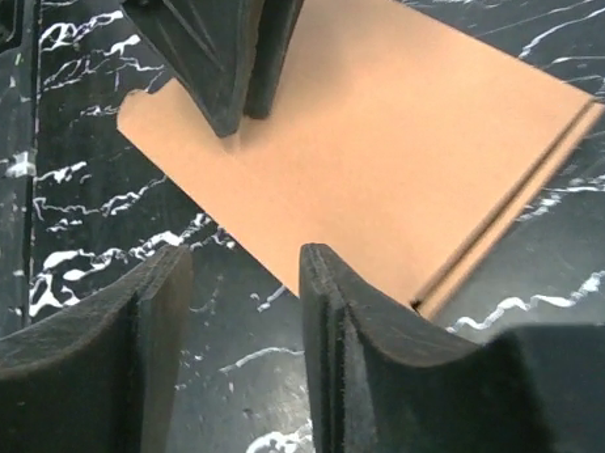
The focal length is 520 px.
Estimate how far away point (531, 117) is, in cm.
24.3
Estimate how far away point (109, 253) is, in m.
0.332
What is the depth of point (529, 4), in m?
0.300
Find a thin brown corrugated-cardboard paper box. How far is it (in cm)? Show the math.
Position in the image: (409, 139)
Edge pixels: (245, 248), (436, 21)
Apparent size = sqrt((436 - 245)^2 + (248 - 21)^2) = 297 px
Real size ≈ 15.9 cm
Distance from the camera = focal length * real size / apparent size = 520 * 15.9 / 297 = 27.8 cm
